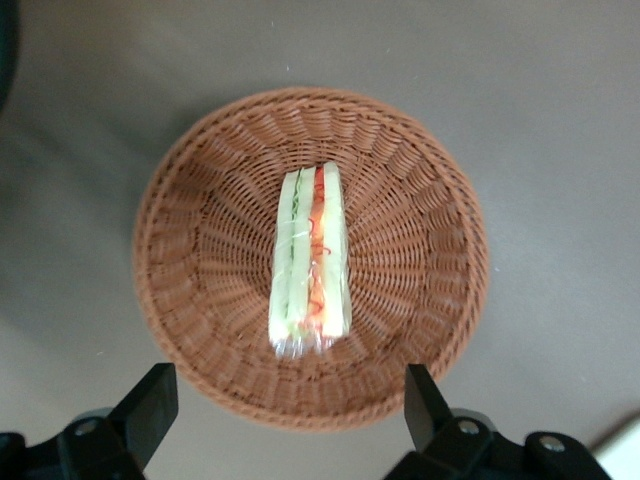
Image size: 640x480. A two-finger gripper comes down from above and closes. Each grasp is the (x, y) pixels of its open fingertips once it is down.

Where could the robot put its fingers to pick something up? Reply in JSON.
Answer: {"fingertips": [[258, 288], [360, 287]]}

